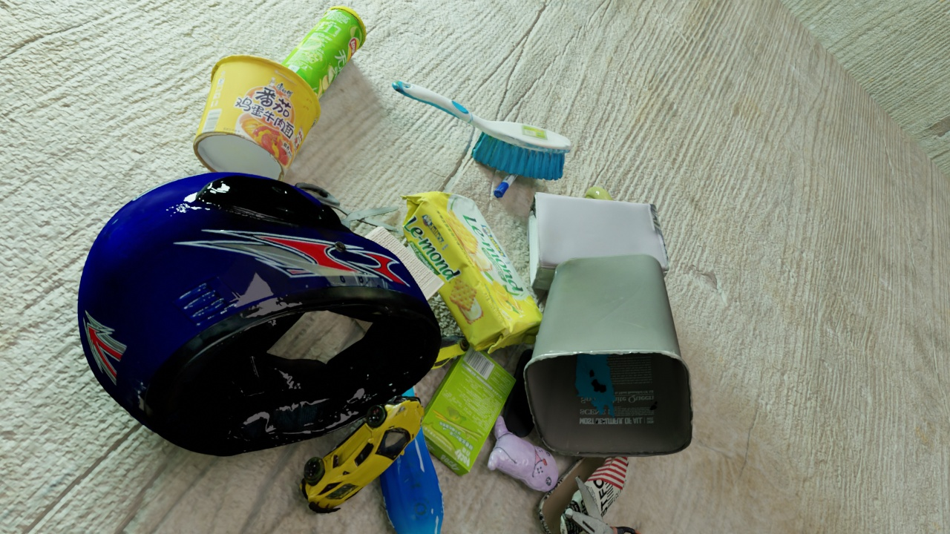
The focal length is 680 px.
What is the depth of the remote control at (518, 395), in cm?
94.0
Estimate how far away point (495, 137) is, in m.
1.049
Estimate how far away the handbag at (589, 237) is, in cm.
105.3
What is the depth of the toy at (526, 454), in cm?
87.4
